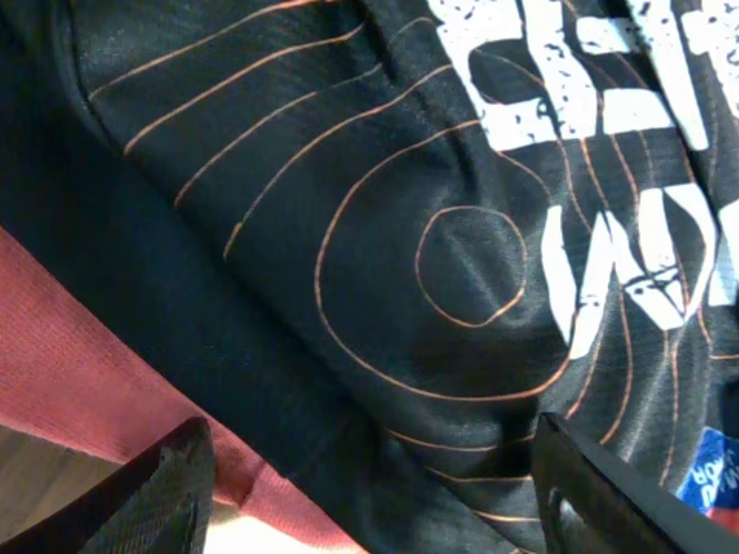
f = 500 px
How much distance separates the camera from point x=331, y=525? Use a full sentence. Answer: Point x=331, y=525 has a depth from the camera of 0.100 meters.
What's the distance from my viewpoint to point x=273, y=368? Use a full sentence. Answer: The depth of point x=273, y=368 is 0.091 meters.
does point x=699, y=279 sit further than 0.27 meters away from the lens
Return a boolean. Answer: false
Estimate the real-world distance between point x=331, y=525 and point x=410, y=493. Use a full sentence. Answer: In the real scene, point x=331, y=525 and point x=410, y=493 are separated by 0.017 meters, point to point.
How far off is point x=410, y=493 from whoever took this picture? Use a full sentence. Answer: The camera is separated from point x=410, y=493 by 0.102 meters.
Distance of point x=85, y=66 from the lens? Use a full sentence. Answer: Point x=85, y=66 appears at a camera distance of 0.077 meters.
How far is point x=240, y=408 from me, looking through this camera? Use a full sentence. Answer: The range from the camera to point x=240, y=408 is 0.090 meters.
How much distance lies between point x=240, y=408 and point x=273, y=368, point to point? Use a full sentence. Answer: Between point x=240, y=408 and point x=273, y=368, the distance is 0.009 meters.
